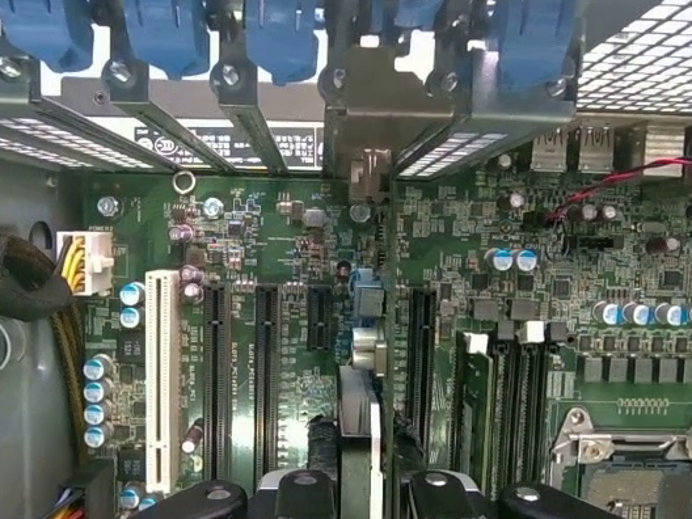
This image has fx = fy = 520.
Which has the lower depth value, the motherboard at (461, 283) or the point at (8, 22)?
The point at (8, 22), it seems.
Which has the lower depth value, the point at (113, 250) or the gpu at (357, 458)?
The gpu at (357, 458), it seems.
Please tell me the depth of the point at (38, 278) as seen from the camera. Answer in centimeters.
That's 15.9 centimeters.
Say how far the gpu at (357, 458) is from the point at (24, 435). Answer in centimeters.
Around 12.9 centimeters.
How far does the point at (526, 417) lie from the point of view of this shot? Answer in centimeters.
21.2 centimeters.
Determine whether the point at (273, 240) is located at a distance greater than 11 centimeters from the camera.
Yes
